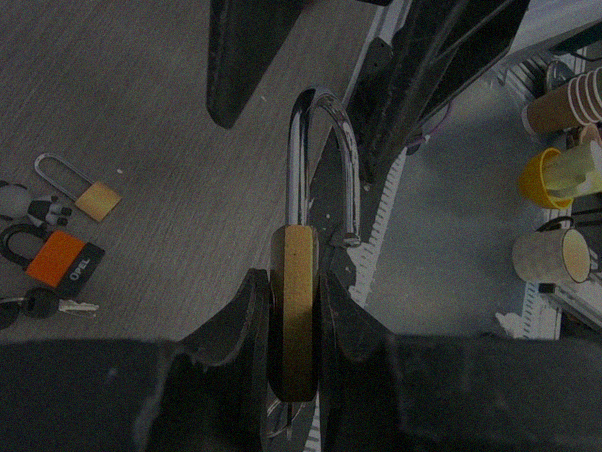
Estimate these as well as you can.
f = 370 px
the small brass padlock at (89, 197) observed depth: 12.7 inches
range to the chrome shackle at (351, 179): 6.2 inches
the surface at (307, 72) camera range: 18.9 inches
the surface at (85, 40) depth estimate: 13.8 inches
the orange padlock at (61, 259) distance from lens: 11.7 inches
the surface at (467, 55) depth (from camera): 4.9 inches
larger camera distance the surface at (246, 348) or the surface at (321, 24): the surface at (321, 24)
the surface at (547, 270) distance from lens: 23.3 inches
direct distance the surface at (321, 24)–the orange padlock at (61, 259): 16.9 inches
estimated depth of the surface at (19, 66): 12.6 inches
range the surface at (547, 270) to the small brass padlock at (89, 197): 25.7 inches
